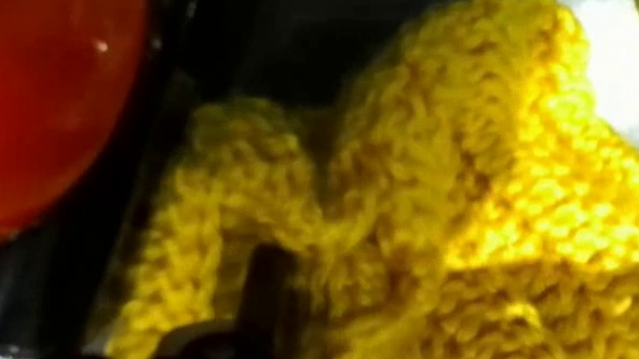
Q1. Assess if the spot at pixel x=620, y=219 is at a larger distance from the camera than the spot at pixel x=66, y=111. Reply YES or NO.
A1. YES

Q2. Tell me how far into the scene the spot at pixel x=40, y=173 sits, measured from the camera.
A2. about 120 mm

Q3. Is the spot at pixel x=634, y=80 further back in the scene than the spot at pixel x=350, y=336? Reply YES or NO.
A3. YES

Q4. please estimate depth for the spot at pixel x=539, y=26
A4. about 171 mm

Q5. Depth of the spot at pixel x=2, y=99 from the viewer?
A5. about 112 mm

